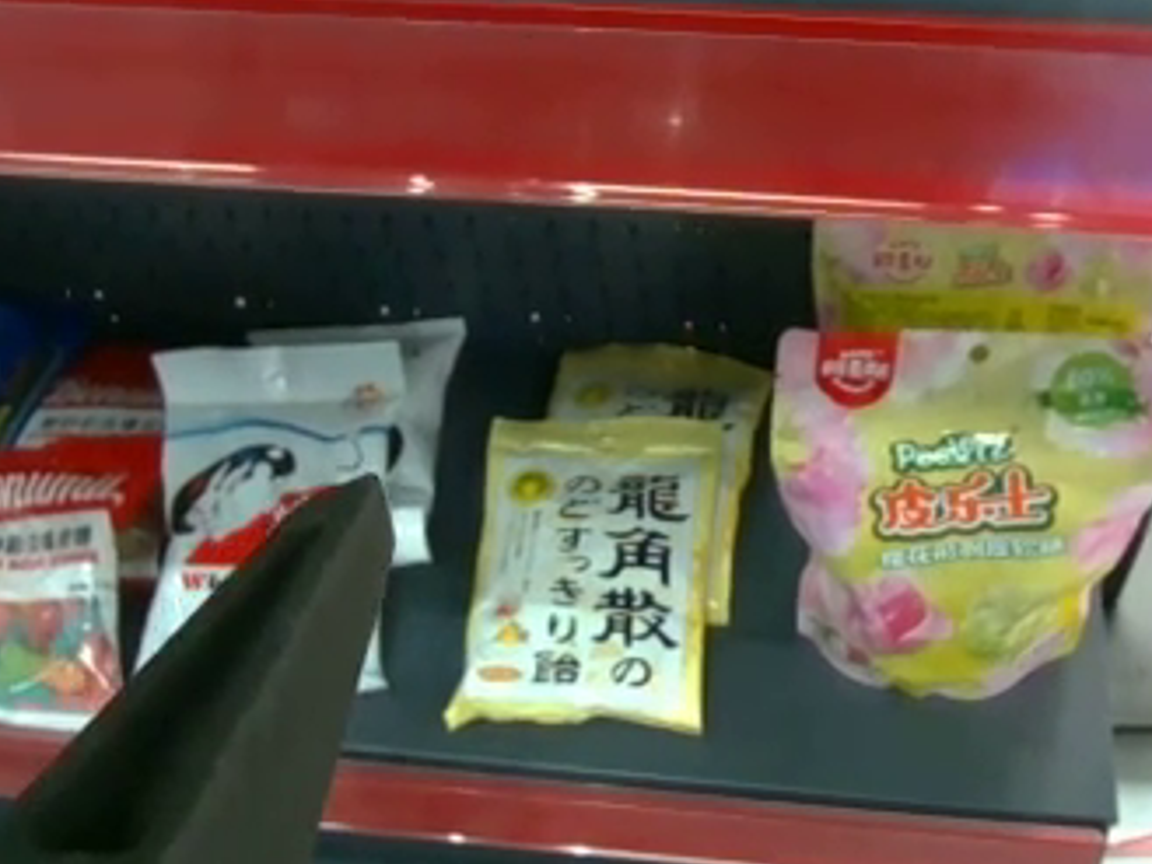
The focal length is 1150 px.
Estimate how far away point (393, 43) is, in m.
0.234
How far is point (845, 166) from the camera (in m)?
0.239
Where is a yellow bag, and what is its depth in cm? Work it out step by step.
Pixel: (583, 645)
Edges: (478, 565), (705, 583)
Span in the image = √((705 - 478)² + (583 - 565)²) = 228 px
Actual span ≈ 12.4 cm
Depth = focal length · actual span / span in the image = 1150 · 12.4 / 228 = 62.5 cm
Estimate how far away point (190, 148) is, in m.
0.249
